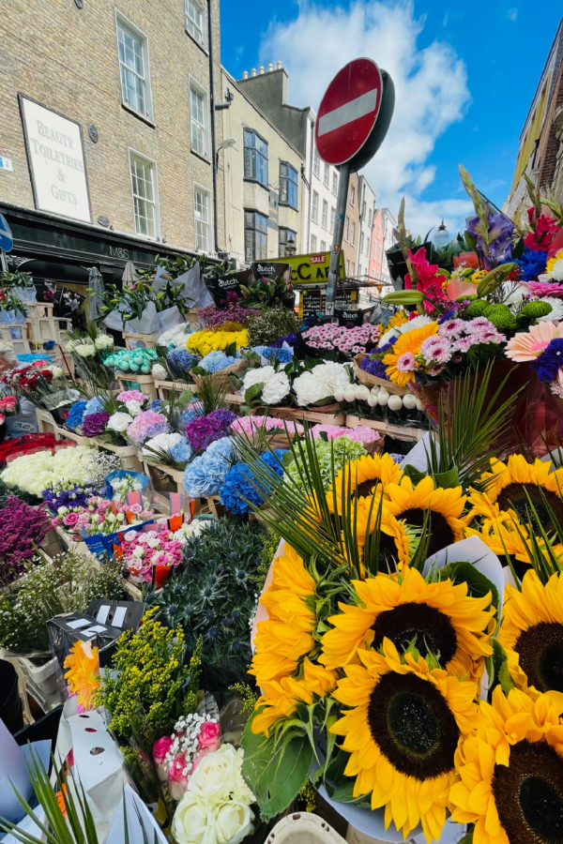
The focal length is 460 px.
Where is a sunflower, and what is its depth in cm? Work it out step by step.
Position in the image: (413, 621)
Opposite edges: (328, 619), (490, 625)
Apparent size = √((490 − 328)² + (625 − 619)²) = 162 px
Real size ≈ 17.3 cm
Distance = focal length × real size / apparent size = 460 × 17.3 / 162 = 49.1 cm
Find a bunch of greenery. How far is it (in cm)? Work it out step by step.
Position in the image: (218, 597)
Opposite edges: (208, 687), (225, 519)
Apparent size = √((225 − 208)² + (687 − 519)²) = 169 px
Real size ≈ 38.8 cm
Distance = focal length × real size / apparent size = 460 × 38.8 / 169 = 105.6 cm
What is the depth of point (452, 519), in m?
0.566
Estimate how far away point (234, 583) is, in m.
1.052
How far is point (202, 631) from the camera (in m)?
1.007
